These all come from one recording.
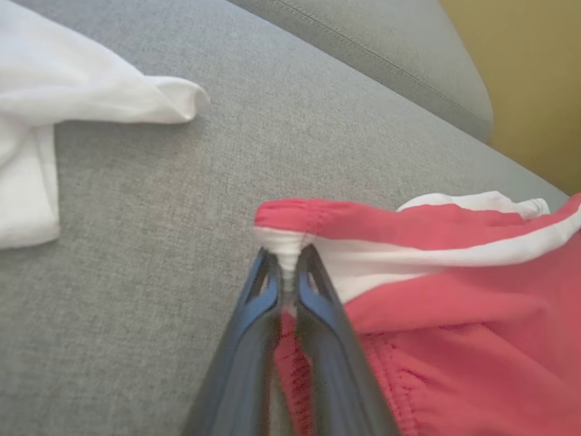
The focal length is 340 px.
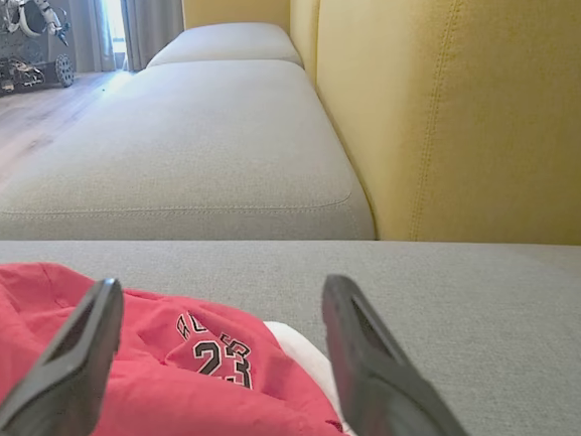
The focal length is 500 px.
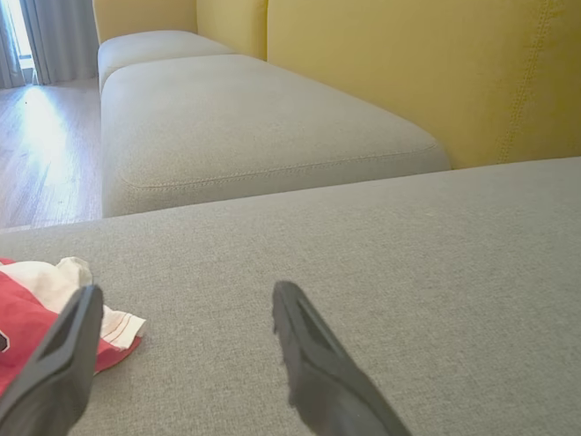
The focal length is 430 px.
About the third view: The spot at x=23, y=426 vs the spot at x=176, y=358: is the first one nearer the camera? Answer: Yes.
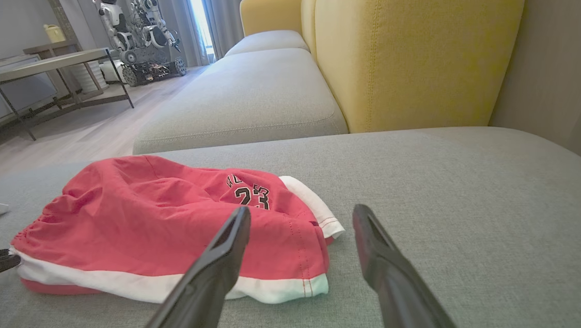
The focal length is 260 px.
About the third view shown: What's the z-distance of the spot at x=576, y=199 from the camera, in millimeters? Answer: Around 465 mm.
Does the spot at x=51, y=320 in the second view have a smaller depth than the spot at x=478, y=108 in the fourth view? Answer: Yes.
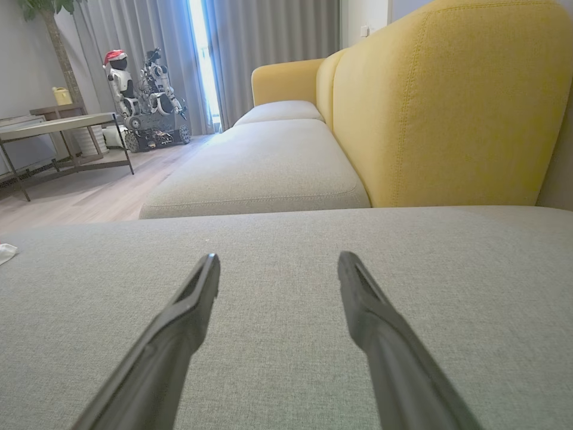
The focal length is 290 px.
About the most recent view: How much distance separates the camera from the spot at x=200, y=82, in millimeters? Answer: Around 3616 mm.
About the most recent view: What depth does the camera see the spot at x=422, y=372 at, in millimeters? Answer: Around 61 mm.
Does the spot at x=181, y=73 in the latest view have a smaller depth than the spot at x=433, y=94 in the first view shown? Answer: No.
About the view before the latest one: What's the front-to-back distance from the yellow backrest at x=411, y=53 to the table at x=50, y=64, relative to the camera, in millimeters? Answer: Around 1241 mm.
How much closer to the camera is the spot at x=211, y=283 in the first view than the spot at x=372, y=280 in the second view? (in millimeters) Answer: 290 mm.
